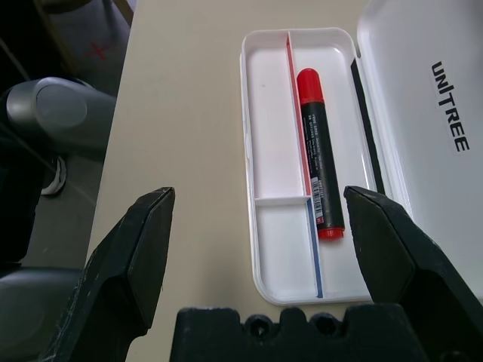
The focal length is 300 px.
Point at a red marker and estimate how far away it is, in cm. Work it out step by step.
Location: (318, 153)
Edge pixels: (307, 156), (332, 152)
Span in the image = √((332 − 307)² + (156 − 152)²) = 25 px
True span ≈ 1.7 cm
Depth = focal length × true span / span in the image = 300 × 1.7 / 25 = 20.4 cm
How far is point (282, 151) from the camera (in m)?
0.207
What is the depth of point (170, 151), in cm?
21.3
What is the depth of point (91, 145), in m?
0.387
